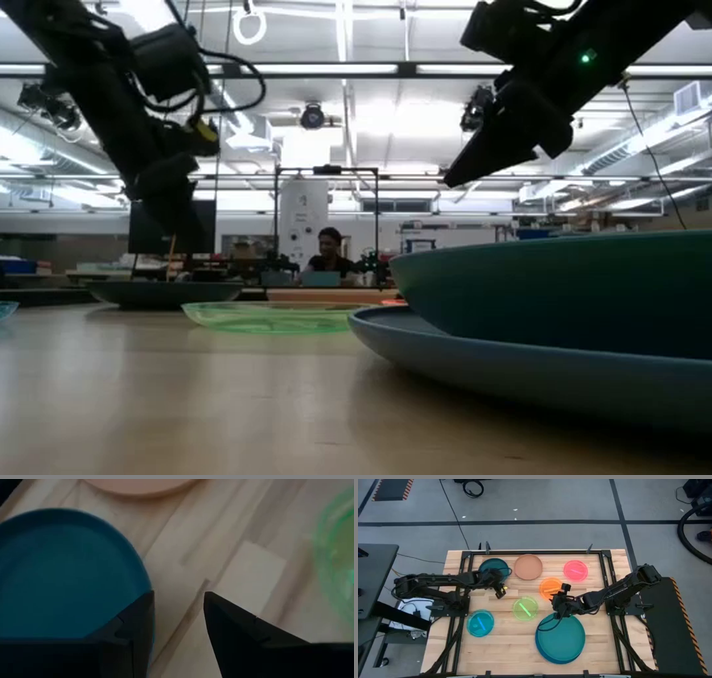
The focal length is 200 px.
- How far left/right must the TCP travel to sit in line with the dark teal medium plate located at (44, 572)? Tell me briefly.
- 4.9 inches to the left or so.
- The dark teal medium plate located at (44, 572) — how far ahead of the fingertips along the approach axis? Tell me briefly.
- About 3.2 inches.
